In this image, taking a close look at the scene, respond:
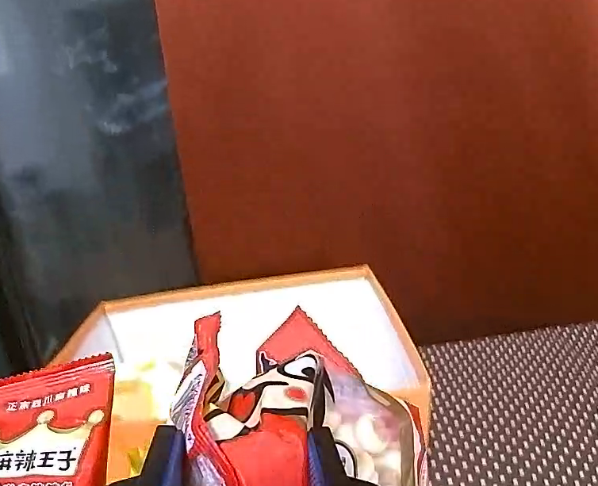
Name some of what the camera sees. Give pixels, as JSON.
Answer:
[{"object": "orange box", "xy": [412, 385]}]

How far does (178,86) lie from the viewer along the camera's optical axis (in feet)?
1.339

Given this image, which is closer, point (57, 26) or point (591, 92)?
point (591, 92)

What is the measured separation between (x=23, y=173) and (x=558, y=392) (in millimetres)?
683

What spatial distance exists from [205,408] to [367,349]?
0.318 metres

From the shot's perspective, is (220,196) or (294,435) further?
(220,196)

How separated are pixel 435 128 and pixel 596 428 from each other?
0.300 metres

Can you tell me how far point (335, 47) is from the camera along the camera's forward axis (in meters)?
0.425

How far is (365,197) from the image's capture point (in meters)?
0.452

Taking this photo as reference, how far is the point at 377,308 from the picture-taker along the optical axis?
396mm

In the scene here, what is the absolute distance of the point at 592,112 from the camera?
1.437 ft

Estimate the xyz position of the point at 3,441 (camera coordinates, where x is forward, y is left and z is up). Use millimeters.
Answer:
(126, 94, -61)

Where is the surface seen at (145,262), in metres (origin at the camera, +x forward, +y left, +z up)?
(0.631, 0.203, -0.024)

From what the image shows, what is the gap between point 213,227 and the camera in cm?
44.1

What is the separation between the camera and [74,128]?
1.899 ft

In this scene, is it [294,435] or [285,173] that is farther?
[285,173]

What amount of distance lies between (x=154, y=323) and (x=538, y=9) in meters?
0.492

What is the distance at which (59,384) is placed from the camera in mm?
141
